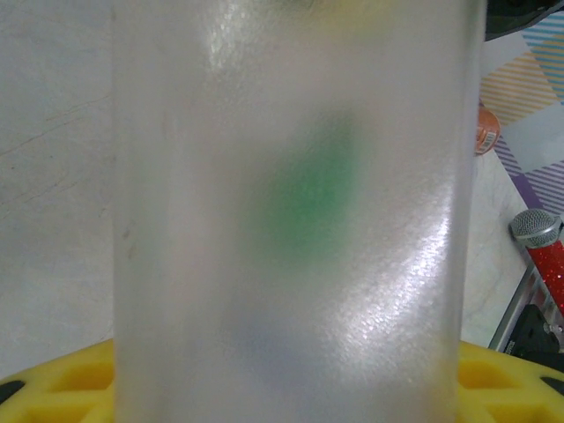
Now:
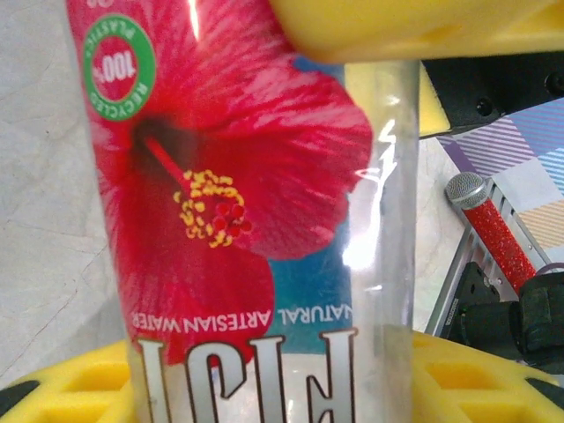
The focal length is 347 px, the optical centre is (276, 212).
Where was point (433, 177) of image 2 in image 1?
[498, 210]
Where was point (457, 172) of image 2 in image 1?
[525, 207]
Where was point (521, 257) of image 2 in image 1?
out of view
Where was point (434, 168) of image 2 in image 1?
[500, 200]
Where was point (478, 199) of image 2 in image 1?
[546, 239]
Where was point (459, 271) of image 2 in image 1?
[517, 313]
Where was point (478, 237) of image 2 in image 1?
[540, 279]
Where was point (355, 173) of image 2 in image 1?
moved
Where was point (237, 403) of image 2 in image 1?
out of view
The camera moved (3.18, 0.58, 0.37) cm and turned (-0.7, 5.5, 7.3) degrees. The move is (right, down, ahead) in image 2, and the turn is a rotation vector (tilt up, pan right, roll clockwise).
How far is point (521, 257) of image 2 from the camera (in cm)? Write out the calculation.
Same point in image 1: out of view, so can't triangulate
Estimated depth ≈ 48.7 cm
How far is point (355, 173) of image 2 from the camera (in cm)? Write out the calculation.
Same point in image 1: it moved, so can't triangulate
Estimated depth ≈ 5.0 cm
